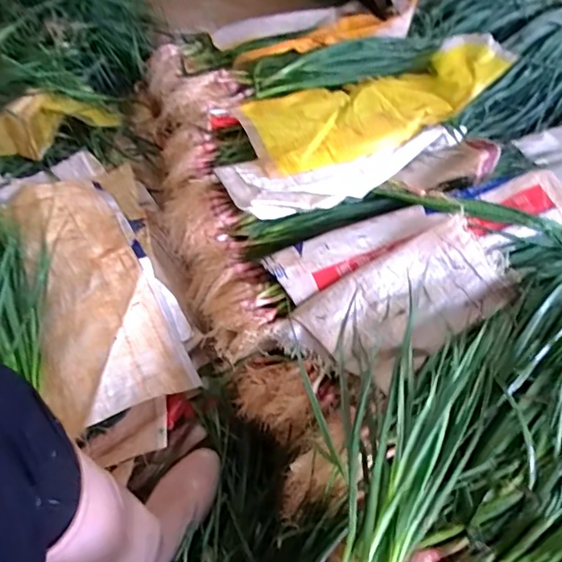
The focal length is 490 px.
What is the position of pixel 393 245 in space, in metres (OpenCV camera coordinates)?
(0.181, -0.058, 0.787)

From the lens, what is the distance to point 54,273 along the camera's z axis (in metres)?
0.879

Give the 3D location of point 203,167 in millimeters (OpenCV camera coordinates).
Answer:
(-161, -236, 1014)

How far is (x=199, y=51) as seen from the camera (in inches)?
51.64

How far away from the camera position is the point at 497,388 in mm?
588

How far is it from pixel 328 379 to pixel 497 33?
963mm

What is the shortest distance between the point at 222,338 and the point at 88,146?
0.777 meters

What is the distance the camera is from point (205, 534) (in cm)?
66.1

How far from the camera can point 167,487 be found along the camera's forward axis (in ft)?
2.375

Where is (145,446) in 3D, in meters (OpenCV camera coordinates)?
(-0.208, 0.254, 0.751)

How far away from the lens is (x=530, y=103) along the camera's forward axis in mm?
1173

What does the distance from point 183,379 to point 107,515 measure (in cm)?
34.2

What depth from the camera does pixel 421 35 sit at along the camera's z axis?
1.189m

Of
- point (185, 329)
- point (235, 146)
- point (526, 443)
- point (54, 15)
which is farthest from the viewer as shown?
point (54, 15)

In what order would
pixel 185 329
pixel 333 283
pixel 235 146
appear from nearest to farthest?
1. pixel 333 283
2. pixel 185 329
3. pixel 235 146

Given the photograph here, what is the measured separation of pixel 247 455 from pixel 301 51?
2.793 feet

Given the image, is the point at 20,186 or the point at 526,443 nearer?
the point at 526,443

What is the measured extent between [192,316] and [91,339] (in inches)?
7.00

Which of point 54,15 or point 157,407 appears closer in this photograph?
point 157,407

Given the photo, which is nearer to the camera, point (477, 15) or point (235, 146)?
point (235, 146)

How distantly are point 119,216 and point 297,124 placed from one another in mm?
405

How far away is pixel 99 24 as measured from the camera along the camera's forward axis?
1.354m

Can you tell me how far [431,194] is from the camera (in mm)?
857
